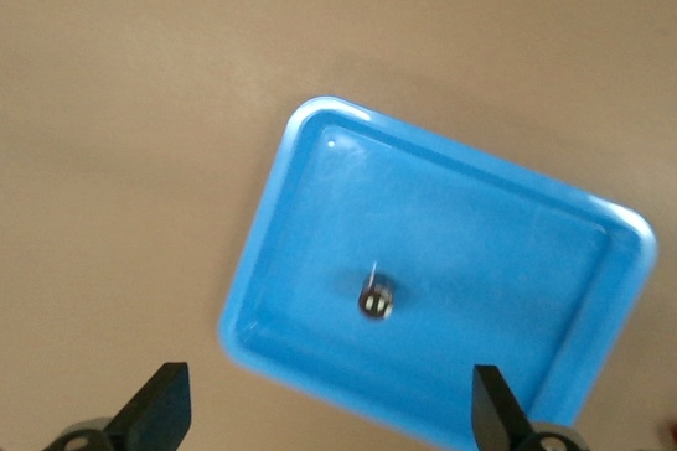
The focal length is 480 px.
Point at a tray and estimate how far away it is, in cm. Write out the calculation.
Pixel: (518, 267)
Edges: (255, 220), (606, 356)
Span in pixels = √((606 - 255)² + (356 - 220)²) = 376 px
True span ≈ 33.5 cm
Depth = focal length × true span / span in pixels = 480 × 33.5 / 376 = 42.8 cm
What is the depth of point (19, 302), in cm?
49.2
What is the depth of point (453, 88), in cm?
42.7
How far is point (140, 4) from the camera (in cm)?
43.8
